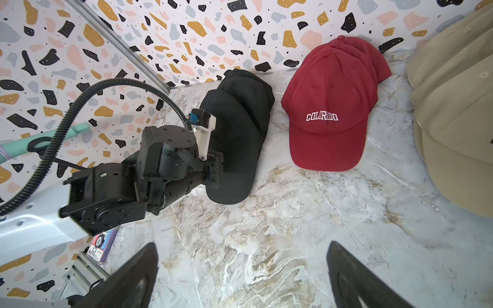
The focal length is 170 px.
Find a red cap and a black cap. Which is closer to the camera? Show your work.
Red cap: at (331, 97), depth ≈ 35.8 cm
Black cap: at (240, 103), depth ≈ 47.3 cm
Compare the depths: 35.8 < 47.3
Closer to the camera: red cap
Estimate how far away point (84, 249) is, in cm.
66.3
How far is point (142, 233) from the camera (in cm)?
55.2
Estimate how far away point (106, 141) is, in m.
0.697
